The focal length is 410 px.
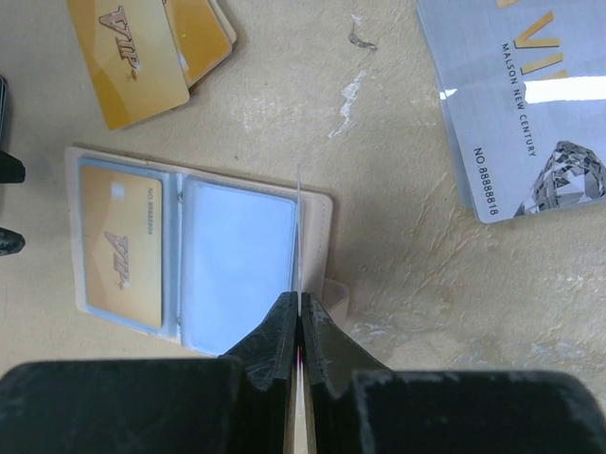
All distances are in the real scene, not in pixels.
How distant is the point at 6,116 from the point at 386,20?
233mm

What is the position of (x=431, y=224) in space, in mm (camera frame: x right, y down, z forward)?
(54, -1, 172)

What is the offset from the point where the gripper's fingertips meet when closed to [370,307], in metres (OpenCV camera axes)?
(0.032, 0.010, 0.044)

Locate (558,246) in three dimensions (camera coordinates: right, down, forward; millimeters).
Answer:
(98, 8, 156)

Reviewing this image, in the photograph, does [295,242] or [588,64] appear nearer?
[588,64]

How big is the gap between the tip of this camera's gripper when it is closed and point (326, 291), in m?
0.05

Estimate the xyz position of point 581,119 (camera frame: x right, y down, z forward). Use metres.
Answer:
(0.090, -0.035, 0.132)

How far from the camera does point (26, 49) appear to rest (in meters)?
0.23

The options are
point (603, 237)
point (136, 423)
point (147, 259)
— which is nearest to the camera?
point (136, 423)

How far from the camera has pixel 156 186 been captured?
20.9 cm

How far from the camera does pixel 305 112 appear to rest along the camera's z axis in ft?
0.59

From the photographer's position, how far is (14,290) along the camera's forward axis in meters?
0.29

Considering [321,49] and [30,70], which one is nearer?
[321,49]

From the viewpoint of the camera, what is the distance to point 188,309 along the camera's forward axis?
22.2 centimetres

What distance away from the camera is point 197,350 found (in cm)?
22.8

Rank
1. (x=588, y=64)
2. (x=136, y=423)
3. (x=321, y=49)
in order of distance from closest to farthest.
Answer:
(x=136, y=423) < (x=588, y=64) < (x=321, y=49)

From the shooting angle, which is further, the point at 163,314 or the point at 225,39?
the point at 163,314

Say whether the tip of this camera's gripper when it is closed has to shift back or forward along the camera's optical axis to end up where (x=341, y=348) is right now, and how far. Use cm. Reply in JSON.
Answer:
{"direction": "back", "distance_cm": 5.8}

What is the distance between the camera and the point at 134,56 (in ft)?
0.64

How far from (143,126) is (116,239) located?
0.209 feet

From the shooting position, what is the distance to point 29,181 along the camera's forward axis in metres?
0.26

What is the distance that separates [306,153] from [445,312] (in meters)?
0.09

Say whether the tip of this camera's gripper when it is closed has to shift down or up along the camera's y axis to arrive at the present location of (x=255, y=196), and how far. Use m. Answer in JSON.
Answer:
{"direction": "up", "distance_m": 0.042}

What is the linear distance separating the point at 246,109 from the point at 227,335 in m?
0.12

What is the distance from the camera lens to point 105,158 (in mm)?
227

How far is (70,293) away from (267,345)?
230mm

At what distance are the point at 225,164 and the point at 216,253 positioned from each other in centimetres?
4.5
